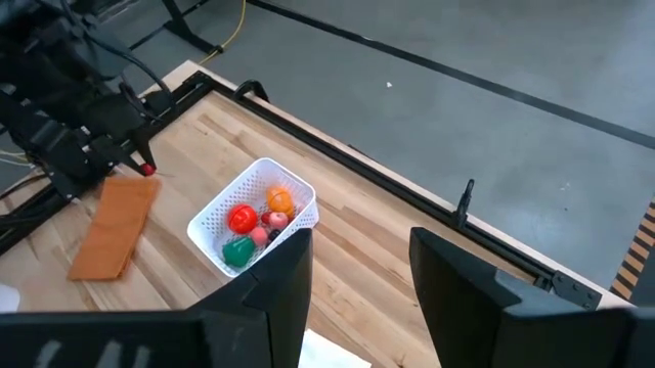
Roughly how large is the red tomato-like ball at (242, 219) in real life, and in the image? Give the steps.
Physical size ≈ 5.3 cm
Edge pixels: (231, 209), (252, 229)
Size in pixels = sqrt((252 - 231)^2 + (229 - 209)^2) = 29 px
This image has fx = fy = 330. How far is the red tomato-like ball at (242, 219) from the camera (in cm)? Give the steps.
Distance from the camera = focal length * physical size / size in pixels = 330 * 5.3 / 29 = 60.3 cm
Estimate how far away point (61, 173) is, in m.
0.737
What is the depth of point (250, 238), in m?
0.591
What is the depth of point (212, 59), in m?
2.504
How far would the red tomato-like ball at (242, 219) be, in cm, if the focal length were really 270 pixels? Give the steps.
Distance from the camera = focal length * physical size / size in pixels = 270 * 5.3 / 29 = 49.3 cm
